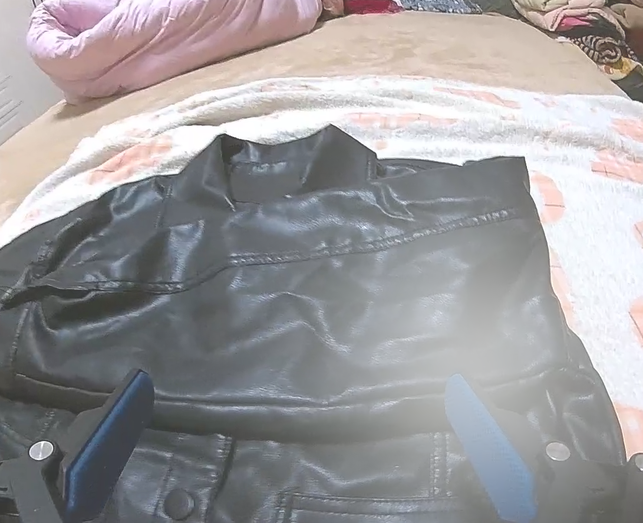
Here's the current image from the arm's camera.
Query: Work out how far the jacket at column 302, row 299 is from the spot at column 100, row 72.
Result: That's roughly 1020 millimetres.
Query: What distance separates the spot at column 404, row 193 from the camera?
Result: The spot at column 404, row 193 sits about 248 millimetres away.
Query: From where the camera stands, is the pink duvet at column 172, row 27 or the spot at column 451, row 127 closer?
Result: The spot at column 451, row 127.
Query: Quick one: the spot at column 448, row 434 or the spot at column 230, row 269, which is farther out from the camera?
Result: The spot at column 230, row 269 is further.
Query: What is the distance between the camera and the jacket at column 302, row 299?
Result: That's 211 millimetres.
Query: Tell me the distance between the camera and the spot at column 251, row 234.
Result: About 246 millimetres from the camera.
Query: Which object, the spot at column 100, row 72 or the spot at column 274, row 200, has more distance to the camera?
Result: The spot at column 100, row 72 is the more distant one.
